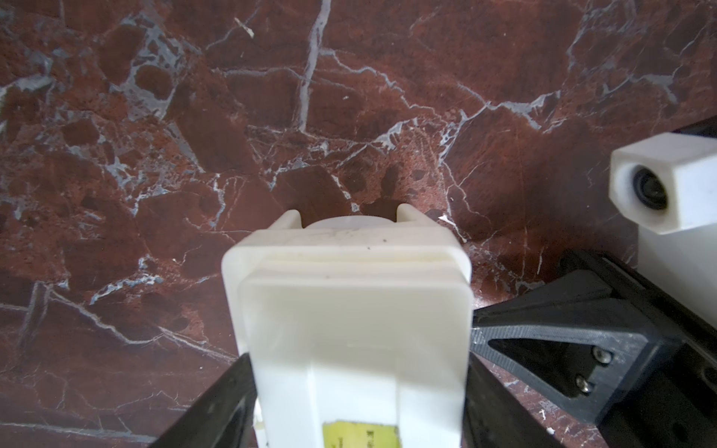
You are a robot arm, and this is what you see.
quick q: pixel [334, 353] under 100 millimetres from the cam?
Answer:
yes
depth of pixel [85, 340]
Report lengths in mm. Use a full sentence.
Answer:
The photo places pixel [85, 340] at a depth of 184 millimetres.
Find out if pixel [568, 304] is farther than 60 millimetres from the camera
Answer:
yes
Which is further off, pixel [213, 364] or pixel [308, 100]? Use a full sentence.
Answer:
As for pixel [213, 364] and pixel [308, 100], the farther away is pixel [213, 364].
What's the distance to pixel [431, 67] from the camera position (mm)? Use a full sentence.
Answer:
The z-distance from the camera to pixel [431, 67] is 148 millimetres.
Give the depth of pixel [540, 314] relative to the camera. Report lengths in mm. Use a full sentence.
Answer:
Measured from the camera, pixel [540, 314] is 134 millimetres away.
